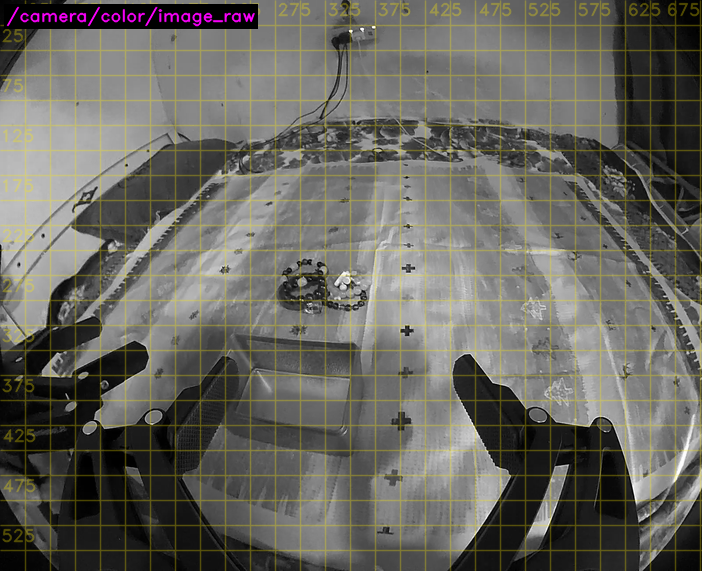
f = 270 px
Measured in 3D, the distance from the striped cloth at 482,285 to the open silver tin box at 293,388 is 11.5 in.
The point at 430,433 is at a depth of 9.0 in.
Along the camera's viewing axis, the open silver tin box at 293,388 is 11.3 in out.
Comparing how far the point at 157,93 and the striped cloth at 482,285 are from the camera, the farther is the point at 157,93.
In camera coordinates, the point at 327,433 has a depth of 7.4 in.
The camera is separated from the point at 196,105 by 35.8 in.
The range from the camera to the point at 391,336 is 12.8 in.
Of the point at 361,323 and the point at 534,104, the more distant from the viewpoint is the point at 534,104.
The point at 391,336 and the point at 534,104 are 42.3 in apart.
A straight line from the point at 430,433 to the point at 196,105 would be 57.4 in long.
